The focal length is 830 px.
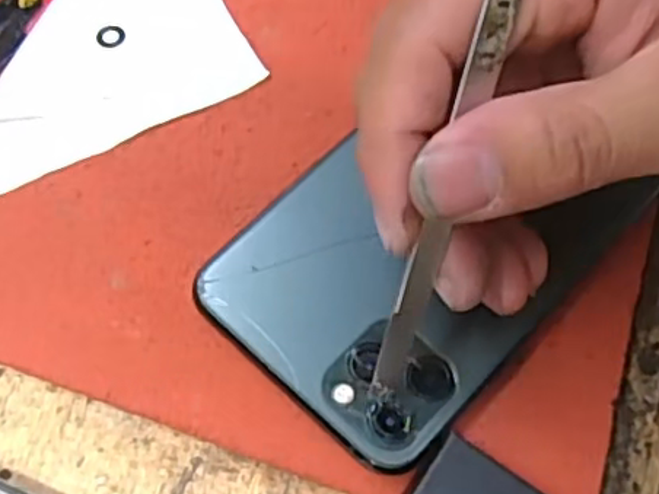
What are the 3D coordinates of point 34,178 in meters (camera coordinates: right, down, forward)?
(-0.086, -0.020, 0.239)

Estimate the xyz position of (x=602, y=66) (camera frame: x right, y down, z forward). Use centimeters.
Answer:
(5.8, -3.9, 18.1)

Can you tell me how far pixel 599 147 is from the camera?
167 mm

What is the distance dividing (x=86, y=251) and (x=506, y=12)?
0.426ft

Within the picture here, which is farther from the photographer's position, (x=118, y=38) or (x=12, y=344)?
(x=118, y=38)

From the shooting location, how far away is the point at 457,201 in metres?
0.169

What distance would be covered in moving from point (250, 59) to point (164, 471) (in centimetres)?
12.9

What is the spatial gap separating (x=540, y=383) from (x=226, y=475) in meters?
0.085

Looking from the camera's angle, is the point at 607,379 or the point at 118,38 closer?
the point at 607,379

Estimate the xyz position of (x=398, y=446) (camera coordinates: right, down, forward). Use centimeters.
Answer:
(1.7, 4.8, 20.1)

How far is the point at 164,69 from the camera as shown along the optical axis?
0.851 feet

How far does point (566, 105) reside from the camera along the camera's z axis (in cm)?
16.9

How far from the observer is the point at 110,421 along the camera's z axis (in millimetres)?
215

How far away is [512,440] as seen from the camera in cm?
21.3

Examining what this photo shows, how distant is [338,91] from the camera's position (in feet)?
0.845

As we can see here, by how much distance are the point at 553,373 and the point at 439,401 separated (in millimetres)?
35

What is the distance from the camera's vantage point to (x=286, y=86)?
0.847ft

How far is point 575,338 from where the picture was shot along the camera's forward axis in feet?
0.738
